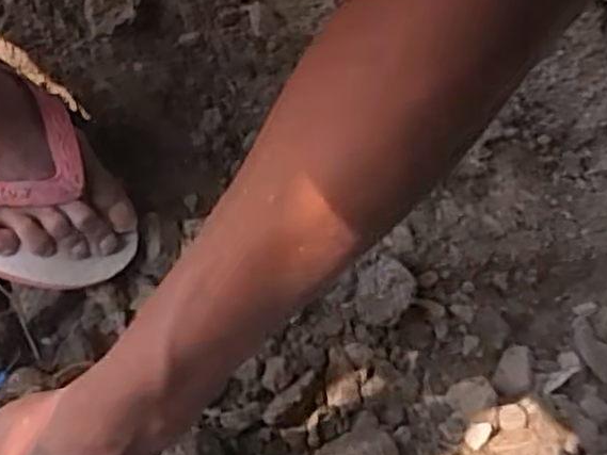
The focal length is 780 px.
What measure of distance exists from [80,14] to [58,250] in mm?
199

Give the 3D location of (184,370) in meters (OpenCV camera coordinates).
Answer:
(-0.044, 0.052, 0.291)

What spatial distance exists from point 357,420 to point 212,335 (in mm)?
295

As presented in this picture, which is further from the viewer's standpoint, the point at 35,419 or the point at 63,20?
the point at 63,20

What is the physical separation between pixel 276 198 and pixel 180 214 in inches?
12.62

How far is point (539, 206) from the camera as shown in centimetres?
65.4

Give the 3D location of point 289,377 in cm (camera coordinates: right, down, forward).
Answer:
(-1.1, 10.6, 57.1)

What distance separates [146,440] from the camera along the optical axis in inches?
12.53

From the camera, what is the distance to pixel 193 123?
588 mm

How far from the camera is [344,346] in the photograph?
1.982 ft

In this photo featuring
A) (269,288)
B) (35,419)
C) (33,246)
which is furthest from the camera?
(33,246)

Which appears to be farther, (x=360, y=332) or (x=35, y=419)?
(x=360, y=332)

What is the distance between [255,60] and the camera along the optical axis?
603 millimetres

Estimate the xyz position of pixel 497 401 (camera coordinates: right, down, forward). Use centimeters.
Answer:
(13.7, 12.3, 59.0)

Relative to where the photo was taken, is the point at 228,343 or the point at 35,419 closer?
the point at 228,343

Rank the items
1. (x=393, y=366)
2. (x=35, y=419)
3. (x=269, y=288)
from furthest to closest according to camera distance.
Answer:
(x=393, y=366), (x=35, y=419), (x=269, y=288)

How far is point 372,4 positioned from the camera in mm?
236

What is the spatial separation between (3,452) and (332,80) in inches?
8.47

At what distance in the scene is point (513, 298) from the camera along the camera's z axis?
0.636 m

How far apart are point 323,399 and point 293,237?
334 millimetres

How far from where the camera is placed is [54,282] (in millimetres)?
495

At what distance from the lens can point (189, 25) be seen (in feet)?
1.955

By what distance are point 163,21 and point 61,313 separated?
23.5cm
